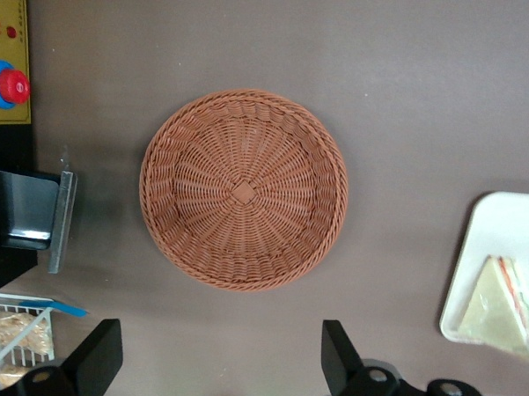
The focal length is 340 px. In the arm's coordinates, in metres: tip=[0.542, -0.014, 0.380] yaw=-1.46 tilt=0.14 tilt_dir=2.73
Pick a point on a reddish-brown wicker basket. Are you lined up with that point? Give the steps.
Reddish-brown wicker basket: pixel (244, 175)
Spot straight below the gripper: (256, 182)
Error right in the image ≈ -0.019 m
Error up in the image ≈ 0.010 m
Image right, in the arm's axes = (cos(yaw), sin(yaw)) = (cos(-1.46), sin(-1.46)) = (0.111, -0.994)
Image up, in the arm's axes = (-sin(yaw), cos(yaw)) = (0.994, 0.111)
Move = error right × image right + error up × image up = -0.019 × (0.111, -0.994) + 0.010 × (0.994, 0.111) = (0.008, 0.020) m
New position = tip + move = (0.542, -0.014) + (0.008, 0.020) = (0.550, 0.006) m
Length of the move = √(0.008² + 0.020²) = 0.022 m
Lined up (within 0.02 m)? 0.022 ≥ 0.02, so no
